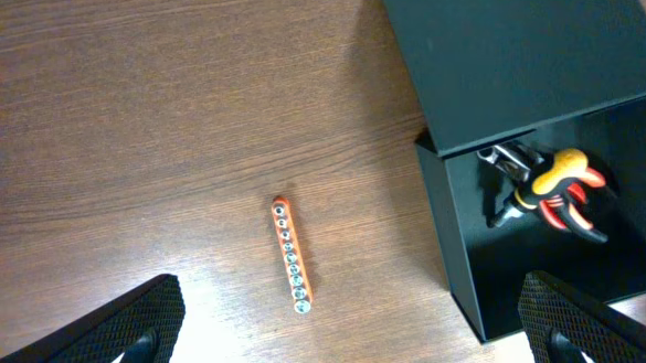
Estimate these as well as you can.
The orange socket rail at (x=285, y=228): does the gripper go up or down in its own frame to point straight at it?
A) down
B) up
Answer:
A) down
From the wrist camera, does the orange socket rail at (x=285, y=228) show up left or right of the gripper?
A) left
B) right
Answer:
A) left
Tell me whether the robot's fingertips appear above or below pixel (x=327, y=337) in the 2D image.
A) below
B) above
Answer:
B) above
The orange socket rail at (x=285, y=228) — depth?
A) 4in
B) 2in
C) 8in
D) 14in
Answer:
D) 14in
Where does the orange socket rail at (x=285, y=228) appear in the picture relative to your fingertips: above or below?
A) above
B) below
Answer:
A) above
